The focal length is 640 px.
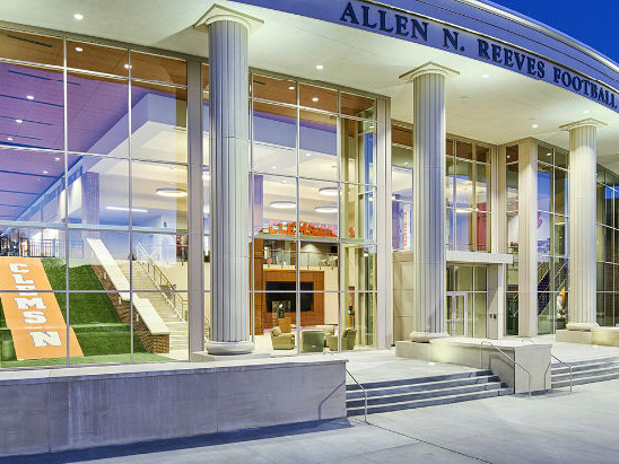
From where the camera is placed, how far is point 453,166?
89.0ft

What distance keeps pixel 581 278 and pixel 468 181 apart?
6.16 m

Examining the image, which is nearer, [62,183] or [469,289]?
[62,183]

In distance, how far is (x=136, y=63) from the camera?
59.4 feet

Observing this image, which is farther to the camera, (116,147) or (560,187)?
(560,187)

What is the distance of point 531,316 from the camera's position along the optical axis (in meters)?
27.9

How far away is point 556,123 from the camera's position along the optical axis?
2551 cm

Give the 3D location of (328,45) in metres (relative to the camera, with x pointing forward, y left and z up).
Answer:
(17.82, -0.53, 5.19)

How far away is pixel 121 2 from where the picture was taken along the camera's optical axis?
50.1ft

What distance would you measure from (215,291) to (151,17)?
7000 millimetres

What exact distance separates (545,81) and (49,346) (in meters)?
16.7

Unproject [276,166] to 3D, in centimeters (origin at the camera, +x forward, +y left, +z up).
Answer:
(2019, 103, 206)

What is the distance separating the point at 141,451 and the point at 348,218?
42.4 feet

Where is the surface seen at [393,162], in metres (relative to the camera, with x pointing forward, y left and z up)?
(24.61, -3.26, 2.70)

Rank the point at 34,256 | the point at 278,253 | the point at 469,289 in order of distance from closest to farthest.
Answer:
1. the point at 34,256
2. the point at 278,253
3. the point at 469,289

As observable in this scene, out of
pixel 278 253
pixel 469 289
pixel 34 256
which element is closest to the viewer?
pixel 34 256

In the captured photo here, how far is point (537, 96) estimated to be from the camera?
861 inches

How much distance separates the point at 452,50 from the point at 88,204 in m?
11.0

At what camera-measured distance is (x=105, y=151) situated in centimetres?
1759

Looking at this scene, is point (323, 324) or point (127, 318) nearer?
point (127, 318)

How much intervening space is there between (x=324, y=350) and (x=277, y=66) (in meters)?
9.02

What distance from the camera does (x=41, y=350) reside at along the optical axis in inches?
653

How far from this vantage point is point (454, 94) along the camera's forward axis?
21730mm
